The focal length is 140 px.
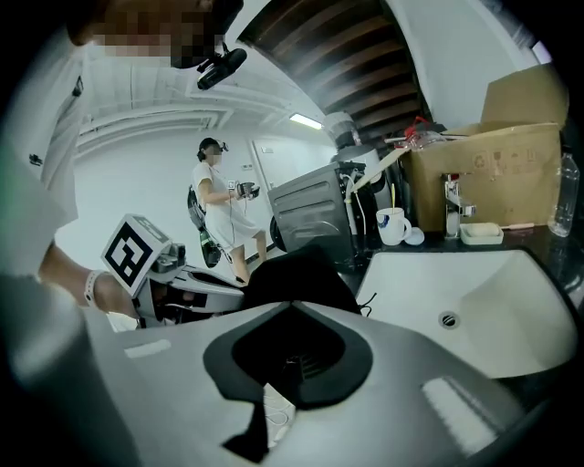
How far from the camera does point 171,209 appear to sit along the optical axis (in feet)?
4.682

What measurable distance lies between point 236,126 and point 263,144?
0.609m

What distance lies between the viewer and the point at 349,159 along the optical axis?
4.027 ft

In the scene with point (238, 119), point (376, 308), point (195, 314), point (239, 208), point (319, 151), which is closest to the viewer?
point (195, 314)

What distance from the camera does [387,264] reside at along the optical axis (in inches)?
11.57

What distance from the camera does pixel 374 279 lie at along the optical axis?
264mm

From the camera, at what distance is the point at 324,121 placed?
138.2cm

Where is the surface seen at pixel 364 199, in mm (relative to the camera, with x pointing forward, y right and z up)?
(788, 457, 202)

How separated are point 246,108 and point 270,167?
44.50 inches

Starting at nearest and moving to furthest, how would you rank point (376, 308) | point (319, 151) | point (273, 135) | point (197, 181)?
point (376, 308), point (197, 181), point (273, 135), point (319, 151)

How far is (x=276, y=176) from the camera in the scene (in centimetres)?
263.3

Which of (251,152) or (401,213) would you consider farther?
(251,152)

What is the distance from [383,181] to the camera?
1.172 metres

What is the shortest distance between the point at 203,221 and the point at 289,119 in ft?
9.676

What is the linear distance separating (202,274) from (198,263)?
6.116 ft

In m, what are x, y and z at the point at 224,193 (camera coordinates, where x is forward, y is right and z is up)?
(1.071, -0.552, 0.318)

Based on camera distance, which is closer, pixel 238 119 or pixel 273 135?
pixel 238 119

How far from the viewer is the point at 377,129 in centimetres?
163.3

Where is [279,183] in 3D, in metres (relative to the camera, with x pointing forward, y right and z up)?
(2.672, -0.226, 0.962)

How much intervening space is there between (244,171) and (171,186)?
3.803 feet

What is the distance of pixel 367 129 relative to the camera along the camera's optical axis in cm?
170.5

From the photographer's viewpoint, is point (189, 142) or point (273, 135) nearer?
point (189, 142)

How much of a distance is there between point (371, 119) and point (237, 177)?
2232 millimetres
